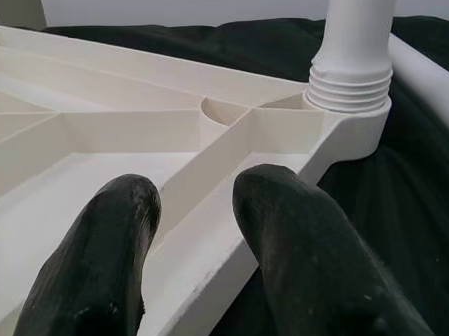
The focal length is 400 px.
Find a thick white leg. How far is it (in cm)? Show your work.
Location: (351, 70)
Edge pixels: (329, 3), (392, 14)
Apparent size = sqrt((392 - 329)^2 + (14 - 3)^2) = 64 px
Actual size ≈ 3.3 cm
Distance = focal length * actual size / apparent size = 400 * 3.3 / 64 = 20.6 cm
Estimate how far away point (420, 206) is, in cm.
22.3
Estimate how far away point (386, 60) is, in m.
0.229
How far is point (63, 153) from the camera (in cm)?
27.3
